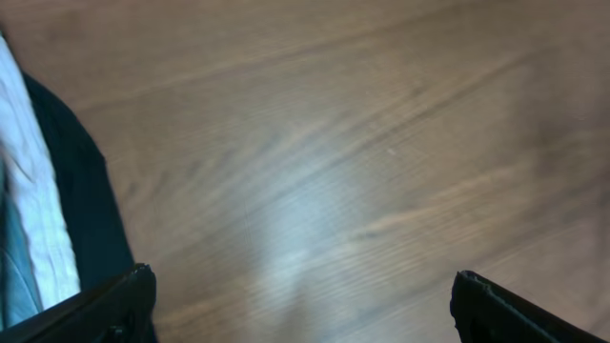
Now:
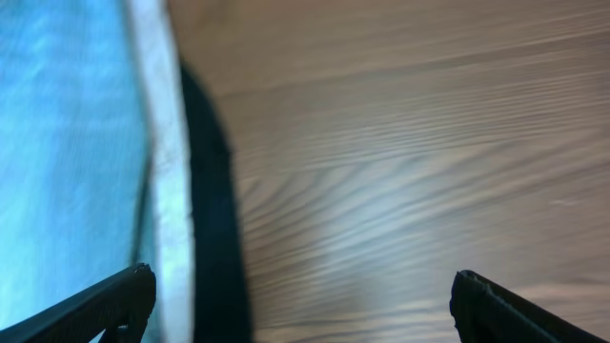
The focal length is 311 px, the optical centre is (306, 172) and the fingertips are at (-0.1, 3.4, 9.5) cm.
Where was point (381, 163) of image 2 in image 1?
[246, 147]
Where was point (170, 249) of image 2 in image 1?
[47, 264]
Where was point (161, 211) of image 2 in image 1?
[28, 229]
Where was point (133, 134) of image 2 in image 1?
out of view
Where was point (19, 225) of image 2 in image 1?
out of view
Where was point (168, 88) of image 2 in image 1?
[16, 110]
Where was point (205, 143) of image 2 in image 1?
[69, 157]
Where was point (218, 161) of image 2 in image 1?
[93, 171]
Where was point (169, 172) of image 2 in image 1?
[31, 191]
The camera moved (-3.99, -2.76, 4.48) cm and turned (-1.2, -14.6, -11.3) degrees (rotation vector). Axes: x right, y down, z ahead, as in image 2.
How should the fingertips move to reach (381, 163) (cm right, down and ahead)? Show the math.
In image 1: (246, 147)
Lens distortion: small
With the camera's turn undone = (246, 147) rotated by (1.2, 14.6, 11.3) degrees = (332, 137)
Parallax in x = 332 − 381 = -49 px
Pixels from centre = 332 − 306 = 26 px
Depth = (focal length × move right − pixels from centre × move ahead) ÷ parallax = (311 × (-3.99) − 26 × 4.48) ÷ (-49) = (-1240.89 − 116.48) ÷ (-49) = -1357.37 ÷ (-49) = 27.7 cm
Right of the camera = (x − centre x) × depth ÷ focal length = (381 − 306) × 27.7 ÷ 311 = 6.7 cm
Down from the camera = (y − centre y) × depth ÷ focal length = (163 − 172) × 27.7 ÷ 311 = -0.8 cm
Offset = (right, down, depth) − fingertips = (6.7, -0.8, 27.7) − (-0.1, 3.4, 9.5) = (6.8, -4.2, 18.2) cm
Would closing now pinch that exact spot? no
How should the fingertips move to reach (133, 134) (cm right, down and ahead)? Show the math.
In image 1: out of view, so can't triangulate
Depth ≈ 23.1 cm
Right of the camera ≈ -13.0 cm
Down from the camera ≈ -2.8 cm
Offset = (right, down, depth) − fingertips = (-13.0, -2.8, 23.1) − (-0.1, 3.4, 9.5) = (-12.9, -6.2, 13.6) cm
Would closing now pinch that exact spot? no
